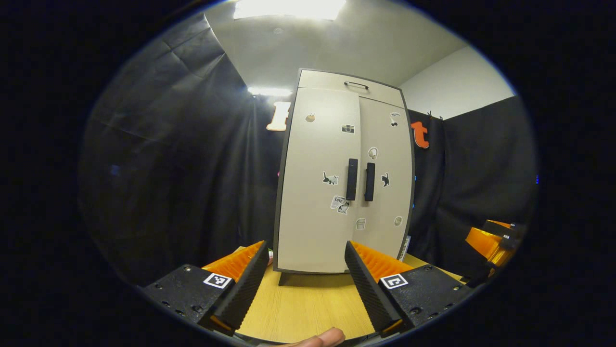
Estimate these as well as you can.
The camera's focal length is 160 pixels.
Q: Find a slim handle. Give the pixel, then the depth in cm.
A: x=356, y=85, 60.4 cm
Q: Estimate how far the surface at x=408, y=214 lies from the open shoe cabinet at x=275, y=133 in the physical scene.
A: I don't see any open shoe cabinet in this image.
Q: Let me know the depth of the surface at x=327, y=160.
A: roughly 49.1 cm
